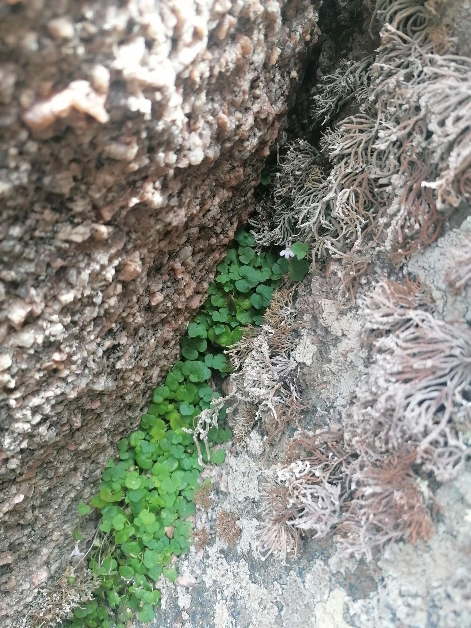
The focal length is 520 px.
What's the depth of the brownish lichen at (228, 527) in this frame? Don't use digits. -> Eleven inches.
